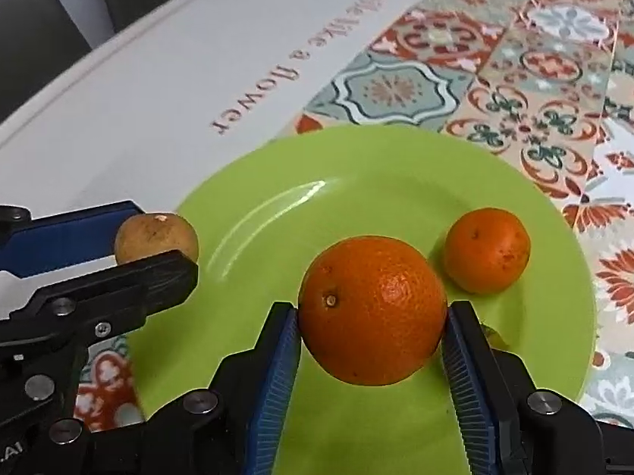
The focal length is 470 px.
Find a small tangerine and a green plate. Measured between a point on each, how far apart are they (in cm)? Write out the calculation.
Small tangerine: at (488, 250), depth ~ 19.7 cm
Green plate: at (365, 182), depth ~ 26.4 cm
Difference across the image ~ 6.2 cm
Depth difference = 26.4 - 19.7 = 6.7 cm
Total distance = sqrt(difference across the image**2 + depth difference**2) = sqrt(6.2**2 + 6.7**2) = 9.1 cm
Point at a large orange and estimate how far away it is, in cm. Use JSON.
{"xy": [374, 322], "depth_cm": 10.7}
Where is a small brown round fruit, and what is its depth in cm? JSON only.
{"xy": [156, 236], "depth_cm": 14.0}
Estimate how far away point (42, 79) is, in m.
0.643
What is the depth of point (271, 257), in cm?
23.9
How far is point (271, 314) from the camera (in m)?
0.113
